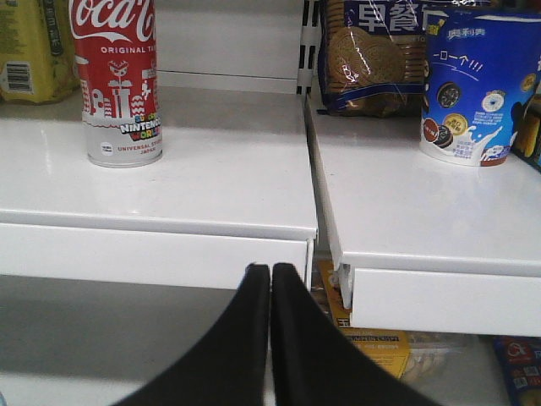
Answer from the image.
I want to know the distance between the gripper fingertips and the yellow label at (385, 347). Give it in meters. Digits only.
0.343
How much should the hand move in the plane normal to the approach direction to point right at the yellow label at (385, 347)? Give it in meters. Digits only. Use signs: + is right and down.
[0.119, 0.226]
